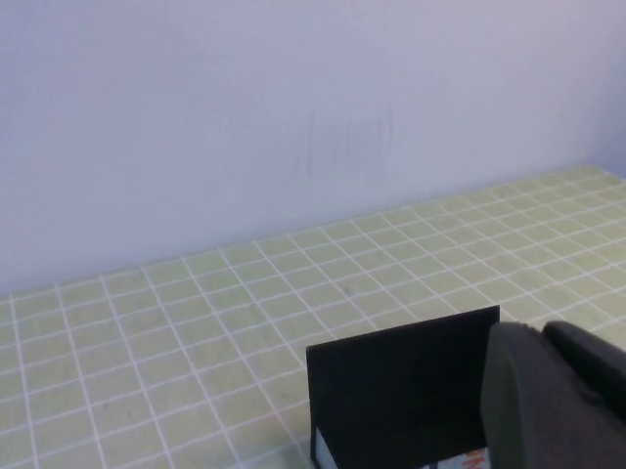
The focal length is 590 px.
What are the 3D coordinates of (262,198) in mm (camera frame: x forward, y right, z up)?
(733, -58, 54)

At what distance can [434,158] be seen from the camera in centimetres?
82.5

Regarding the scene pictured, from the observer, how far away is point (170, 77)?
1.977 feet

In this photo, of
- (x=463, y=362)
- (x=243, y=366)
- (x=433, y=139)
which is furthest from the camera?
(x=433, y=139)

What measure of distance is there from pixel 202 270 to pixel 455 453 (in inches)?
14.04

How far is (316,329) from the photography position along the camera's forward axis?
0.593m

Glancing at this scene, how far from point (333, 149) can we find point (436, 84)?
159mm

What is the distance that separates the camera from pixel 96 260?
67.8cm

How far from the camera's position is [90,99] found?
580mm

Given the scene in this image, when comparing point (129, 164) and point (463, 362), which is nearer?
point (463, 362)

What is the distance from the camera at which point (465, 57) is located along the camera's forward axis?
75.5 centimetres

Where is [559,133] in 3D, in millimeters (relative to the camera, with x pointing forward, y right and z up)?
(906, 381, 166)

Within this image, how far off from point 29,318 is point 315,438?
340 millimetres

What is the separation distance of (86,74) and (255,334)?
11.73 inches

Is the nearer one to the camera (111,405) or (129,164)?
(111,405)

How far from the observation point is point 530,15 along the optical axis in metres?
0.764

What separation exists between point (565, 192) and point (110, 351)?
0.668 m

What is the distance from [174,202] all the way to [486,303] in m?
0.367

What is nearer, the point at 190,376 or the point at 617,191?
the point at 190,376

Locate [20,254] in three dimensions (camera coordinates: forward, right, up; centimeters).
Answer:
(63.7, -30.9, -1.3)

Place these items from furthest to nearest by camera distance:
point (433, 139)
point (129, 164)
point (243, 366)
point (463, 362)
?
point (433, 139) → point (129, 164) → point (243, 366) → point (463, 362)

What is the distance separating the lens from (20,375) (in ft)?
1.760

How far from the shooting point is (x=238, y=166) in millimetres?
694
